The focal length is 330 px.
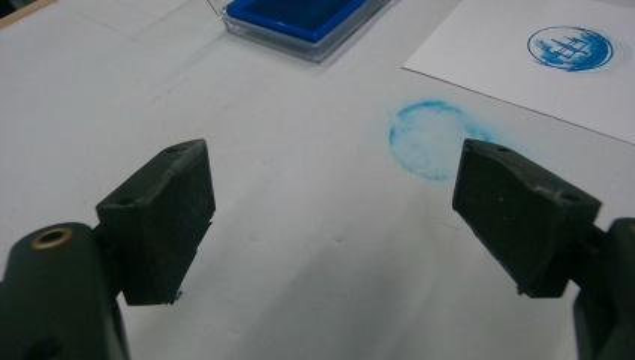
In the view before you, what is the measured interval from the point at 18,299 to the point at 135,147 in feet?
0.473

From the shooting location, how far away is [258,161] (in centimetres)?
16.2

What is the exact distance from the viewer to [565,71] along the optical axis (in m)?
0.166

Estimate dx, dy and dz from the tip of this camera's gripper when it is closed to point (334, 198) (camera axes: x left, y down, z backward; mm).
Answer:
(-3, 13, -35)

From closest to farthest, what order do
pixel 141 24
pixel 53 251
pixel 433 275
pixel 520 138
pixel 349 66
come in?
pixel 53 251 → pixel 433 275 → pixel 520 138 → pixel 349 66 → pixel 141 24

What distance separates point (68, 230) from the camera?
0.068 metres

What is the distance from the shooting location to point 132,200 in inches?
2.68

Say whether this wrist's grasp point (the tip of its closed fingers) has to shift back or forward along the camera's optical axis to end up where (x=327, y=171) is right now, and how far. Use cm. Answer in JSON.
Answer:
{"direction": "forward", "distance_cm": 4.5}

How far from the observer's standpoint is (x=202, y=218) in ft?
0.319

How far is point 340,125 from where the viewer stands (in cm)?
16.8

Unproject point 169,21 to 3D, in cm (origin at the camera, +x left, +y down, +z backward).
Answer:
(12.1, -12.9, -26.3)

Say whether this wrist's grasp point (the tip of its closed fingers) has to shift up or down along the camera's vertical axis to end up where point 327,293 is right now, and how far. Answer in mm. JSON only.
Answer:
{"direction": "down", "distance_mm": 46}

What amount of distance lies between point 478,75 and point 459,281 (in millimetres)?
115

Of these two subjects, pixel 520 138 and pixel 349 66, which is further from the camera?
pixel 349 66

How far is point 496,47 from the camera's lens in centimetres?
18.5

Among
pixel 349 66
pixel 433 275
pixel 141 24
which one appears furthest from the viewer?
pixel 141 24

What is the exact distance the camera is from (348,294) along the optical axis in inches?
4.69

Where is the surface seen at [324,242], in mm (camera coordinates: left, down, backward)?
(-3, 25, -132)

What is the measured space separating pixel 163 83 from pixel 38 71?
0.396ft

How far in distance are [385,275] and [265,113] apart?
0.109m

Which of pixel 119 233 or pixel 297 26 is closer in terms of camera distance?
pixel 119 233

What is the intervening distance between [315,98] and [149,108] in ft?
0.343

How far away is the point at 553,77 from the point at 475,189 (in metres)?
0.118

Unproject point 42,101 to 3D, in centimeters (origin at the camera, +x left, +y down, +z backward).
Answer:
(19.0, -5.5, -22.3)

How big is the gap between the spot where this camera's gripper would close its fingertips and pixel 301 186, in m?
0.044

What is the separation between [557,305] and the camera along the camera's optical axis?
0.351 feet
